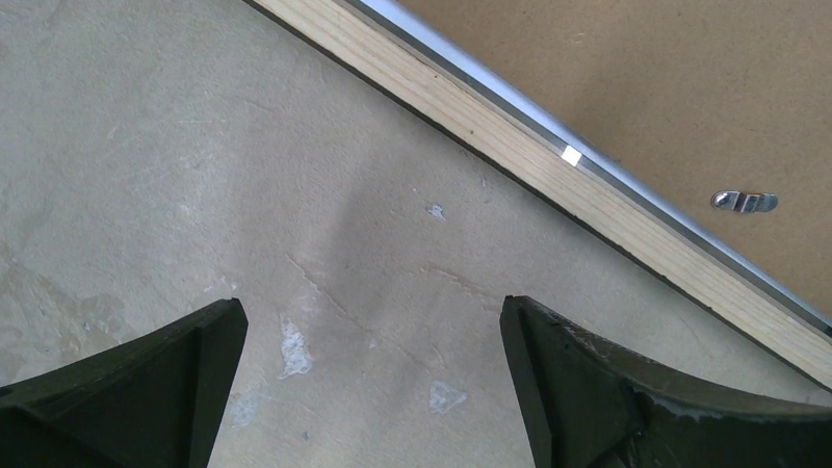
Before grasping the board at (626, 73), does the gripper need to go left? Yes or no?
No
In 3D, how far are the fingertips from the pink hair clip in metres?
No pink hair clip in this image
